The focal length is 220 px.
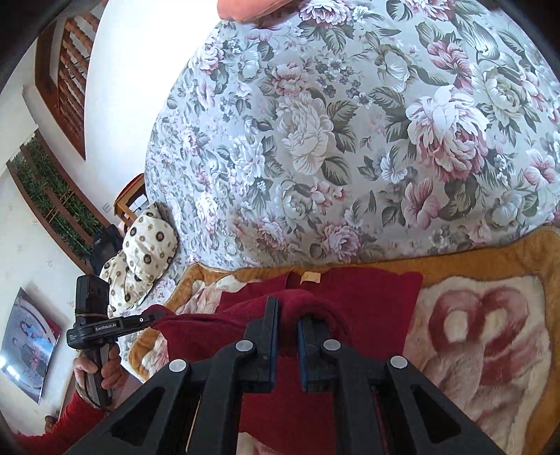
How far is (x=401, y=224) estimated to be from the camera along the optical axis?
280 millimetres

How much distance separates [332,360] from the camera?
2.69 inches

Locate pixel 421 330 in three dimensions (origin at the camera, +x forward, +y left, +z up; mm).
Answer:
(205, -166, -97)

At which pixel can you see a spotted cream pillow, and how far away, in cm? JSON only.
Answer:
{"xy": [147, 252], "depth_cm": 67.6}

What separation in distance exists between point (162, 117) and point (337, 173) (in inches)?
20.68

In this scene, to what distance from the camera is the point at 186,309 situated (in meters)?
0.618

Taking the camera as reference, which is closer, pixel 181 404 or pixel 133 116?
pixel 181 404

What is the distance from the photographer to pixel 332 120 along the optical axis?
281 mm

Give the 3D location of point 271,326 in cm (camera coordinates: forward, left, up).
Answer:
(9.0, 0.5, -3.4)

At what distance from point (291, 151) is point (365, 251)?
21.4 cm

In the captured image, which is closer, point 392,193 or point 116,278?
point 392,193

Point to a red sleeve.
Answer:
(75, 421)

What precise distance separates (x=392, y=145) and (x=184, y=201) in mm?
635

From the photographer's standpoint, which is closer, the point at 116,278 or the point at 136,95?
the point at 116,278

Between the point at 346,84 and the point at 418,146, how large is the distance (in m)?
0.134

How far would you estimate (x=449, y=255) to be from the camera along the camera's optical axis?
0.812 ft

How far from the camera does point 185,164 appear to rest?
0.549m

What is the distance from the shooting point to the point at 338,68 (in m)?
0.223

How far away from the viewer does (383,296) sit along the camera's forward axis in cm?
24.7
